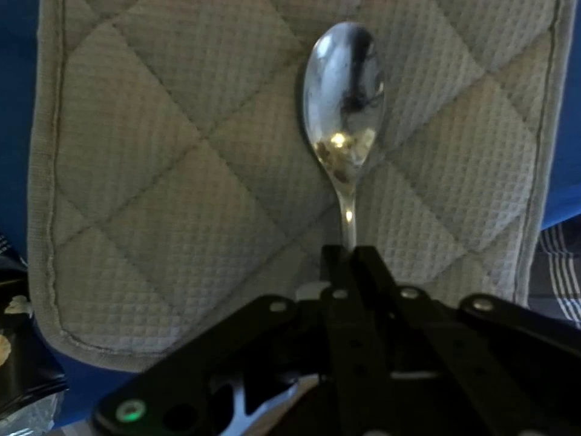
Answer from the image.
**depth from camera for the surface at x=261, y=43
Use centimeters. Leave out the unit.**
17.1

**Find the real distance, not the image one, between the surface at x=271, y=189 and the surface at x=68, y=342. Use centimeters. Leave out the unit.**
9.4

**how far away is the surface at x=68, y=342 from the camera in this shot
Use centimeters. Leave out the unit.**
15.8

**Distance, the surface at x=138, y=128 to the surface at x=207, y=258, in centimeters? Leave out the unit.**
5.5

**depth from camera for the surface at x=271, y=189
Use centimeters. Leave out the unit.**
17.3

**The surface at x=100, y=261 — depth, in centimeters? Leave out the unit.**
16.1

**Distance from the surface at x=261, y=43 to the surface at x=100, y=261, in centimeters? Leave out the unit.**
10.2

